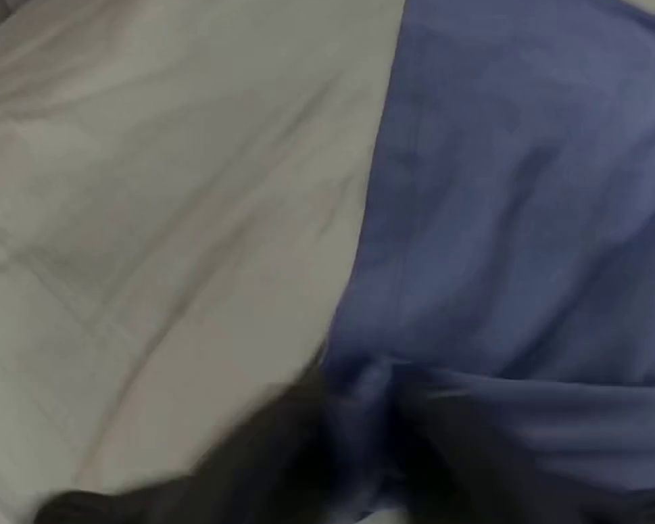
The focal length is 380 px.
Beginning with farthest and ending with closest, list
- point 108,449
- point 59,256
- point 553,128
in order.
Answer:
point 553,128 → point 59,256 → point 108,449

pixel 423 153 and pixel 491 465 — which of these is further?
pixel 423 153

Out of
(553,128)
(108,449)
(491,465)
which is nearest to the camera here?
(491,465)

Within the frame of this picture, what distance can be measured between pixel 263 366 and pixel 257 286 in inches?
1.22

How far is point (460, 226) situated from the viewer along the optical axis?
0.519 ft

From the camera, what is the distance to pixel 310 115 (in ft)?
0.62

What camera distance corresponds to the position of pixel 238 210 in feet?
0.53

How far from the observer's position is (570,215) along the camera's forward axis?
6.35 inches

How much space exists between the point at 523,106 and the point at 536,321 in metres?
0.13

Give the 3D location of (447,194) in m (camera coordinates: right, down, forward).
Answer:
(0.054, -0.030, 0.165)

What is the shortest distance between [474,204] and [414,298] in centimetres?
5.3

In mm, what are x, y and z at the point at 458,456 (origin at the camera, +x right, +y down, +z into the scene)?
(25, 39, 67)

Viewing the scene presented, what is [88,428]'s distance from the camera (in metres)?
0.12

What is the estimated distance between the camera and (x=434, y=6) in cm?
24.2

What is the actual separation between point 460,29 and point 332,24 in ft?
0.30

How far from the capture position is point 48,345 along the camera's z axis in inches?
5.32

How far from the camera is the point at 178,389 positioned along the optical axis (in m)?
0.13

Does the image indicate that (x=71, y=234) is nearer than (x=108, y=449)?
No

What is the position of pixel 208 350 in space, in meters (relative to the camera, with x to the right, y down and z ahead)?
(-0.044, 0.033, 0.137)

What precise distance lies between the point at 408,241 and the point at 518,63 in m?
0.16

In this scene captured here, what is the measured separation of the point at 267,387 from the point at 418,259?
0.08m

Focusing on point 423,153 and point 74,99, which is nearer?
point 423,153

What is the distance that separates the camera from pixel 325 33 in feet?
0.73
